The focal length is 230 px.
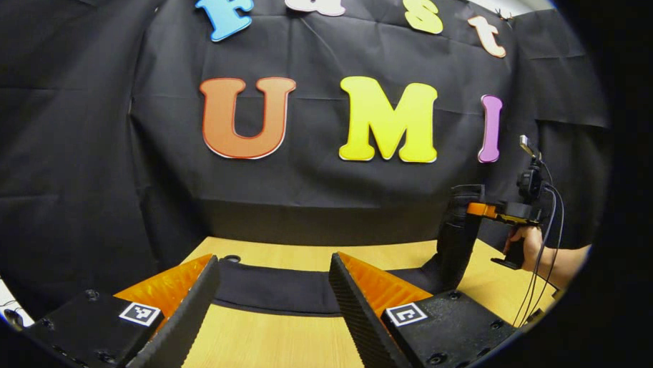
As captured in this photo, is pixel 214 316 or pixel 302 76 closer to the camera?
pixel 214 316

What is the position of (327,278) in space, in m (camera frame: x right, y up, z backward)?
(0.012, -0.278, -0.548)

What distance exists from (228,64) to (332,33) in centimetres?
39.4

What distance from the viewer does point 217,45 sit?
0.624m

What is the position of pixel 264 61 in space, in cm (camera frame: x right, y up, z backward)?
(-19.0, 46.6, -64.7)

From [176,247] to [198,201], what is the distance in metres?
0.264

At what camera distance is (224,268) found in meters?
0.532

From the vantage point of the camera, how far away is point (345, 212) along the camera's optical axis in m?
0.733

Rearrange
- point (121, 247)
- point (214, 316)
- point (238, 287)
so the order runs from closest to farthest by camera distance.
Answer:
1. point (214, 316)
2. point (238, 287)
3. point (121, 247)

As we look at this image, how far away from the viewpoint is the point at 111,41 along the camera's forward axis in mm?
381

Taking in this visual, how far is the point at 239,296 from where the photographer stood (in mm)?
431

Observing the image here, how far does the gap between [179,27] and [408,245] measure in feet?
4.342

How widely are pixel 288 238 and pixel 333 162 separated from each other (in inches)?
12.66

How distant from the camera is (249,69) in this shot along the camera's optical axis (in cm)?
64.6

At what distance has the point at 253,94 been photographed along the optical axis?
0.658m

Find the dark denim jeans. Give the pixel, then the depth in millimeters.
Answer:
(282,290), 481 millimeters

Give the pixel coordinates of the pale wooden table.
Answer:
(282, 361)

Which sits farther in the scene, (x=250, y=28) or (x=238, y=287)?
(x=250, y=28)

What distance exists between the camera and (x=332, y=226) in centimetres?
74.5
